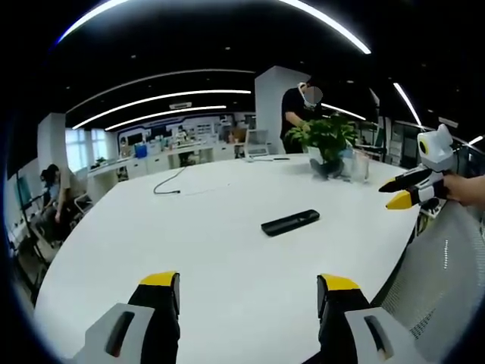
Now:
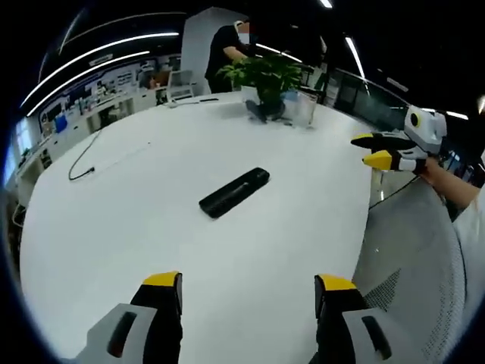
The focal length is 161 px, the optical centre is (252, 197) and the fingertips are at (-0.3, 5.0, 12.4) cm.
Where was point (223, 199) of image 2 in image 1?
[280, 226]
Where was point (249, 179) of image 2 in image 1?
[303, 216]
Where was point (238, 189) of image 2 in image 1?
[293, 221]
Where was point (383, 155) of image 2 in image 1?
[402, 194]
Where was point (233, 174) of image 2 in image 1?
[291, 212]
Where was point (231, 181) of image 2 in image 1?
[289, 215]
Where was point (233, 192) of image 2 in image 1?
[289, 222]
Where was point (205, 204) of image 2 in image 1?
[265, 226]
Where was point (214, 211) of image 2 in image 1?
[272, 232]
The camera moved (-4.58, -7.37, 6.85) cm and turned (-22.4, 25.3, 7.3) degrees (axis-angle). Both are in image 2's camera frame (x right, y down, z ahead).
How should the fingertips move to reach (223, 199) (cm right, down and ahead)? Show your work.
In image 1: (280, 226)
Lens distortion: small
Corrected for the turn = (280, 226) rotated by (22.4, -25.3, -7.3) degrees = (206, 162)
Shift in y = 162 - 199 = -37 px
Pixels from centre = 162 - 197 = -35 px
Depth = (focal length × move down - pixels from centre × move ahead) / shift = (161 × (-7.37) - (-35) × 6.85) / (-37) = (-1186.57 - (-239.75)) / (-37) = -946.82 / (-37) = 25.6 cm
Right of the camera = (x - centre x) × depth / focal length = (223 - 252) × 25.6 / 161 = -4.6 cm
Down from the camera = (y - centre y) × depth / focal length = (199 - 197) × 25.6 / 161 = 0.3 cm
From the fingertips = (right, down, depth) - fingertips = (-4.6, 0.3, 25.6) - (-0.3, 5.0, 12.4) = (-4.3, -4.7, 13.2) cm
Is that point where the fingertips would close? no
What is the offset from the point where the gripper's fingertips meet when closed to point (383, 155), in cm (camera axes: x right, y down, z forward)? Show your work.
In image 1: (402, 194)
Lens distortion: too large to triangulate
Depth by eye ≈ 18.2 cm
Right of the camera ≈ 20.6 cm
Down from the camera ≈ -6.6 cm
From the fingertips = (right, down, depth) - fingertips = (20.6, -6.6, 18.2) - (-0.3, 5.0, 12.4) = (20.9, -11.6, 5.8) cm
Is that point where the fingertips would close? no
